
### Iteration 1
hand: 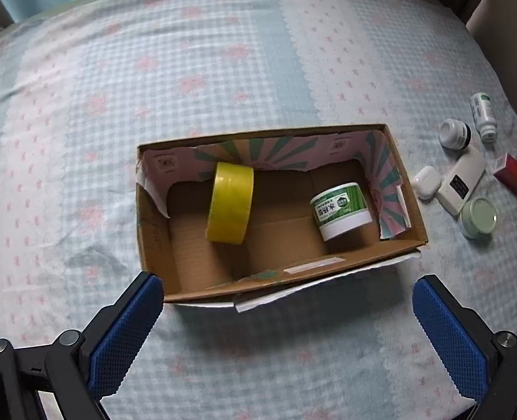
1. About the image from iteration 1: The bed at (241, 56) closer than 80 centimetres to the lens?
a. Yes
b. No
a.
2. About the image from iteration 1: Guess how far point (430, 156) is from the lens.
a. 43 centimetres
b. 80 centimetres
a.

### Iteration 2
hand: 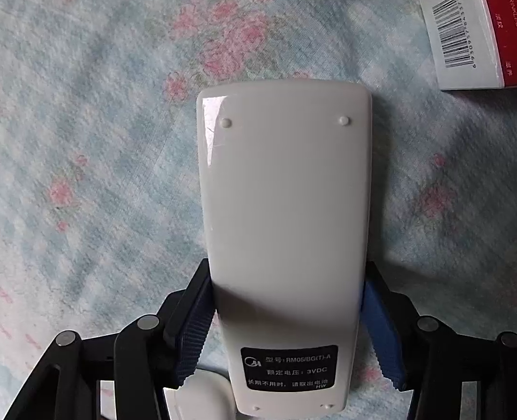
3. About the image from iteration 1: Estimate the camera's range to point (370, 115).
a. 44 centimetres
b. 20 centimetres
a.
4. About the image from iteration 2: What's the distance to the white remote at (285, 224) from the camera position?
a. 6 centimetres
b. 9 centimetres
b.
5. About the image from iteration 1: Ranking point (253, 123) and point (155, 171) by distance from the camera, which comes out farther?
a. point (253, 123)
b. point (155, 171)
a.
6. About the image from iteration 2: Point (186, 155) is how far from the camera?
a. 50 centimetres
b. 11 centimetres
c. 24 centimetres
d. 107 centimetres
b.
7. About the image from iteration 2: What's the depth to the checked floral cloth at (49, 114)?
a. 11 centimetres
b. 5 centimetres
a.
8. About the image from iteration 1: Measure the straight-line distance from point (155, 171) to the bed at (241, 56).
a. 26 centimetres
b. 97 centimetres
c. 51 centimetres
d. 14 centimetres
a.
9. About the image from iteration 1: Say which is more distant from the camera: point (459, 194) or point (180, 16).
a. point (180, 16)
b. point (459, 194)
a.
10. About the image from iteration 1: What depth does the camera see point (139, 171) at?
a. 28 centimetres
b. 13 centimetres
a.
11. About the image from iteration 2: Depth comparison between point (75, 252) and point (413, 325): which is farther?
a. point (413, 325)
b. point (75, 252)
b.
